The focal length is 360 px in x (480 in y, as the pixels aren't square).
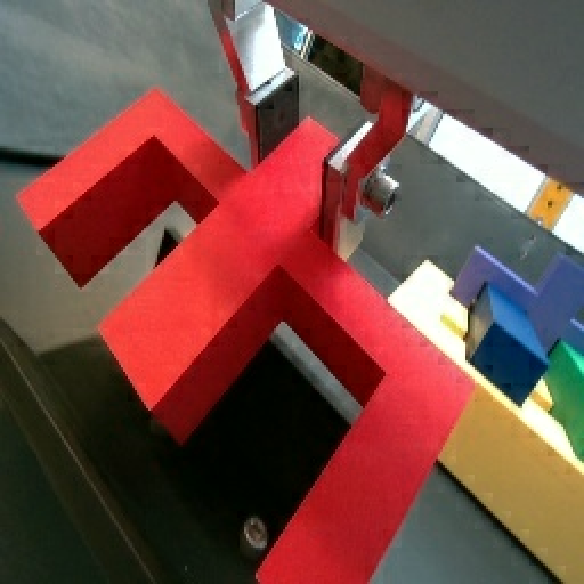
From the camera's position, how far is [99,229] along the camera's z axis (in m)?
0.147

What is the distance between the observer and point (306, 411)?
142 millimetres

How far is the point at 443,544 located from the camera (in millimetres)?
192

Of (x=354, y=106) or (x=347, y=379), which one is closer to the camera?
(x=347, y=379)

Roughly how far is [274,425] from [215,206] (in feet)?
0.236

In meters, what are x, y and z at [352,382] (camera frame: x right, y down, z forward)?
(0.022, 0.023, 0.119)

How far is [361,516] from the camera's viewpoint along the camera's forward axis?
8.5cm

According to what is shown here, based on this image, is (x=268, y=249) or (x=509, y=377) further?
(x=509, y=377)

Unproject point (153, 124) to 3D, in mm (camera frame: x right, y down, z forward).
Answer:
(-55, -52, 147)

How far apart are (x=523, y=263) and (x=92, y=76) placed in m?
0.523

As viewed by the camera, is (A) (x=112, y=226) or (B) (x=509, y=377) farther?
(B) (x=509, y=377)

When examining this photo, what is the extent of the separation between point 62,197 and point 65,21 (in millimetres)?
219

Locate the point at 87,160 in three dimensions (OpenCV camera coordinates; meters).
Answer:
(-0.078, -0.039, 0.140)

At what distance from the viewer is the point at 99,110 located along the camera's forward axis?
293 mm

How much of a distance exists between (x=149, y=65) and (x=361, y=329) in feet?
1.124

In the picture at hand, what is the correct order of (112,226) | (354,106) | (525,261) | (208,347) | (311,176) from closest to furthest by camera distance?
1. (208,347)
2. (311,176)
3. (112,226)
4. (525,261)
5. (354,106)

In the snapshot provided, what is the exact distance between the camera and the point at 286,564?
0.081m

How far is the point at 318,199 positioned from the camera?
127 millimetres

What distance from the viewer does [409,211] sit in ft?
1.711

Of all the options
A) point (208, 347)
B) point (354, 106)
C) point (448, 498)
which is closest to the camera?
point (208, 347)

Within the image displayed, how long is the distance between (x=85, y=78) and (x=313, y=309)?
10.94 inches

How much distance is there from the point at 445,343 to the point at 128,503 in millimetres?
207

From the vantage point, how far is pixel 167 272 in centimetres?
11.5
